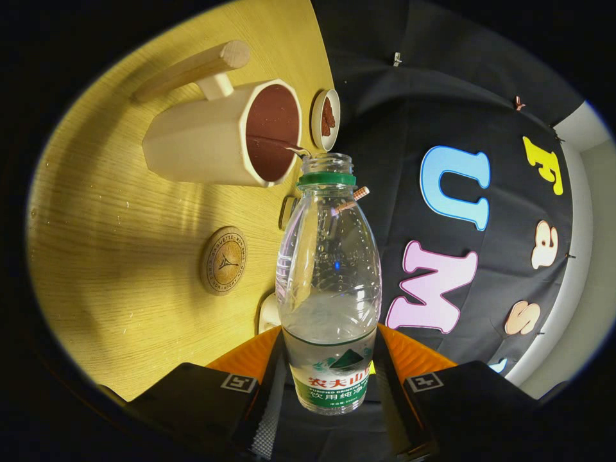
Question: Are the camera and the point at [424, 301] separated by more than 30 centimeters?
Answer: Yes.

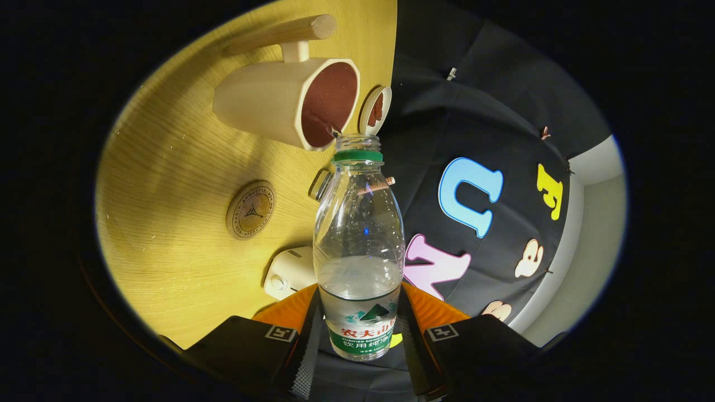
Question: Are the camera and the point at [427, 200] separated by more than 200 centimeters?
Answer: No.

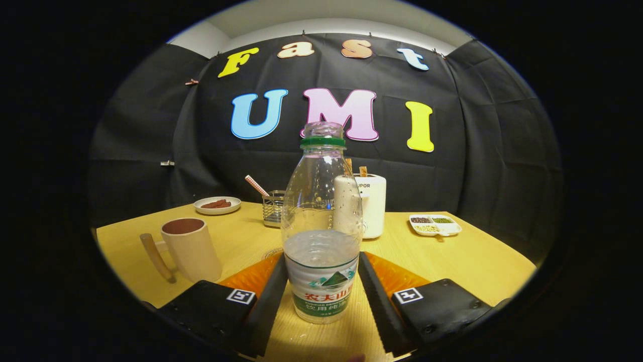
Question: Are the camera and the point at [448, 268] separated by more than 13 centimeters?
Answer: Yes.

